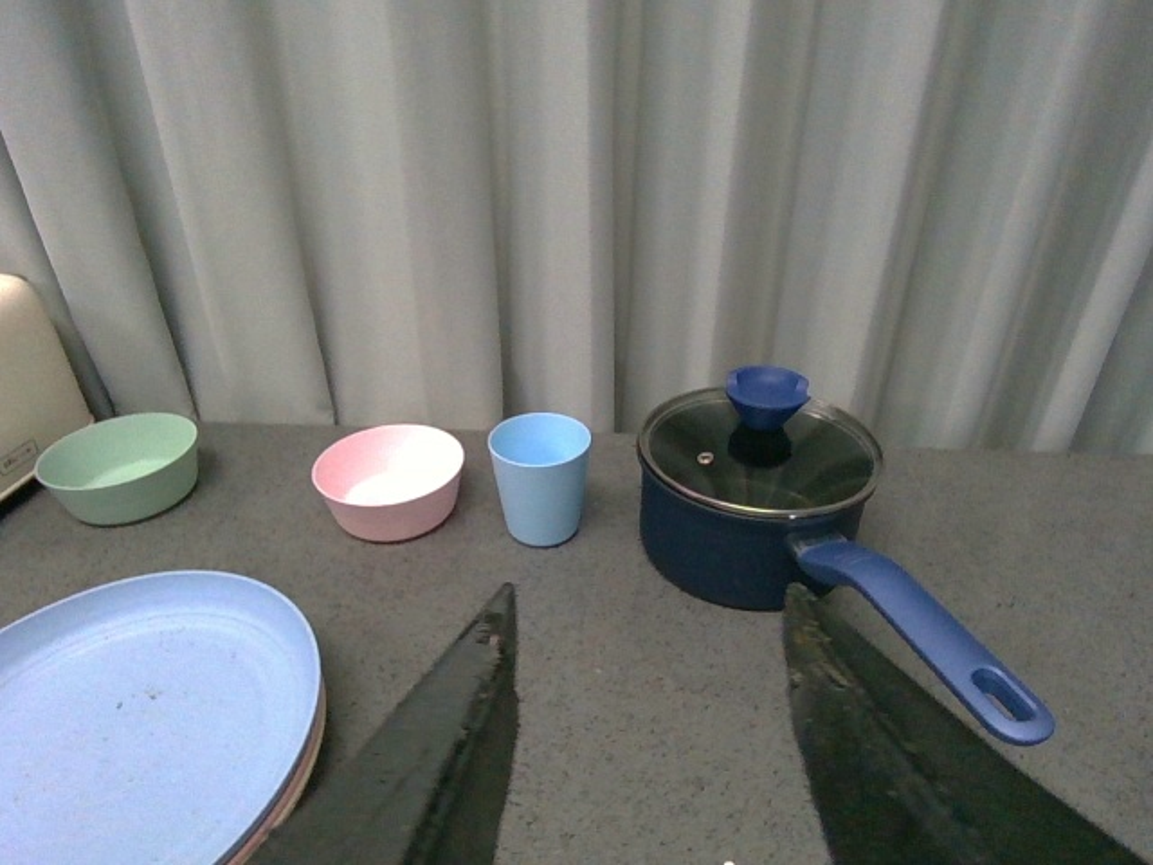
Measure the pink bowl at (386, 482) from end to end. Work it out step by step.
Actual span ≈ 11.4 cm
Opposite edges: (314, 482), (458, 482)
Span in the image = 458 - 314 = 144 px
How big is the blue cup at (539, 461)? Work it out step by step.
Actual span ≈ 10.5 cm
Opposite edges: (539, 413), (539, 545)
Span in the image = 545 - 413 = 132 px
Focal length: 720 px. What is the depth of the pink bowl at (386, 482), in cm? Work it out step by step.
Distance from the camera = focal length × actual span / span in the image = 720 × 11.4 / 144 = 57.0 cm
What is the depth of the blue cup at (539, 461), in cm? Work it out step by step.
Distance from the camera = focal length × actual span / span in the image = 720 × 10.5 / 132 = 57.3 cm
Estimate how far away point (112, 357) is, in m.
0.677
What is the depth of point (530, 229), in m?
0.642
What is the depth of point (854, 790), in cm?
7.9
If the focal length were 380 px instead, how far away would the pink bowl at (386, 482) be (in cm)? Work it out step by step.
Distance from the camera = focal length × actual span / span in the image = 380 × 11.4 / 144 = 30.1 cm
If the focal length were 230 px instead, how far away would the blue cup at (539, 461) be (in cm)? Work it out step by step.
Distance from the camera = focal length × actual span / span in the image = 230 × 10.5 / 132 = 18.3 cm
